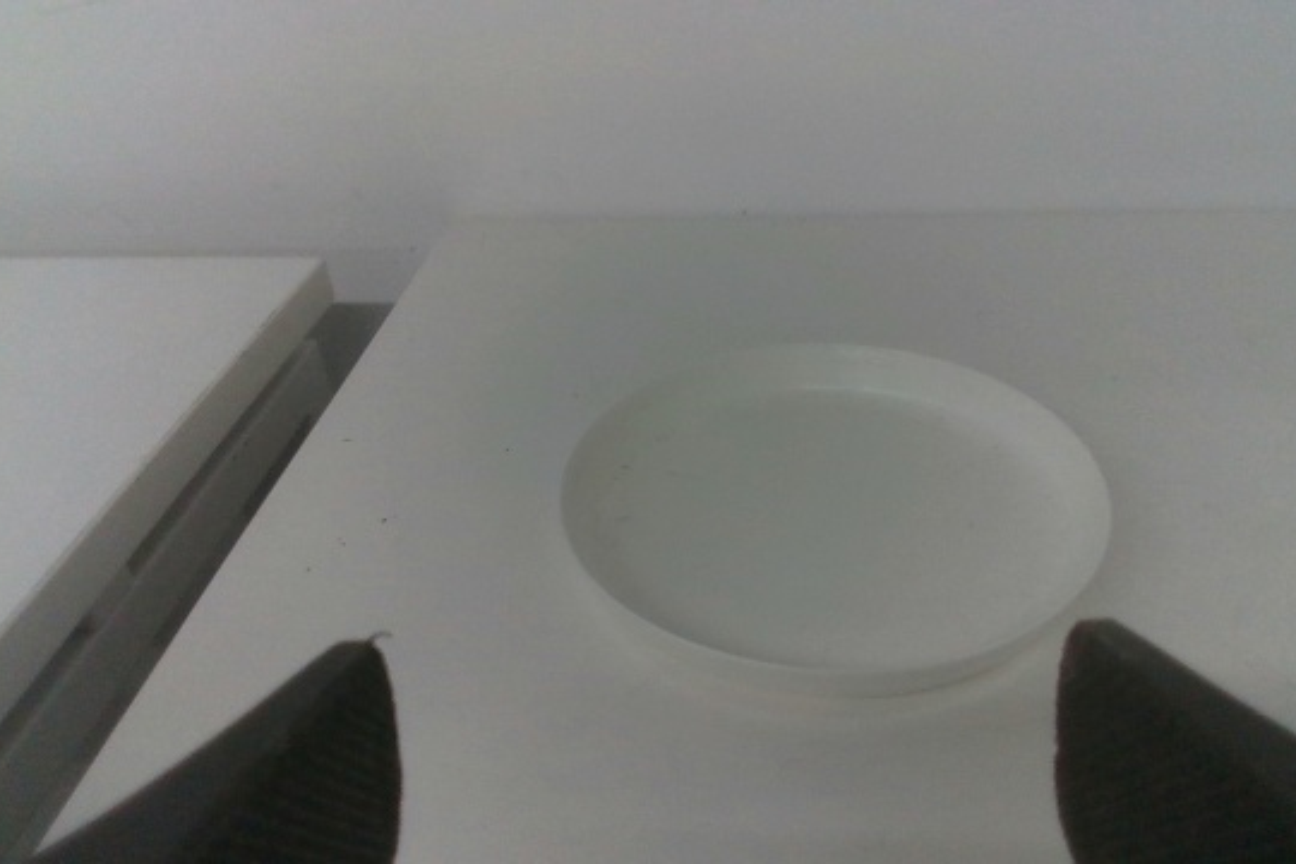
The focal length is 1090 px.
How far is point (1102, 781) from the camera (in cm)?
10.7
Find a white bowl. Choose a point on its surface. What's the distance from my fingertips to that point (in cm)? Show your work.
Where the fingertips would meet: pixel (726, 715), depth ≈ 11.9 cm
White bowl: pixel (836, 519), depth ≈ 38.3 cm
Forward = object depth - fingertip depth = 38.3 - 11.9 = 26.4 cm
Right of the fingertips ≈ 4.8 cm
Down from the fingertips ≈ 0.0 cm
Total distance = √(forward² + right² + down²) = √(26.4² + 4.8² + 0.0²) = 26.8 cm
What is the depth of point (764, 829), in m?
0.28
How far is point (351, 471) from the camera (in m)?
0.42
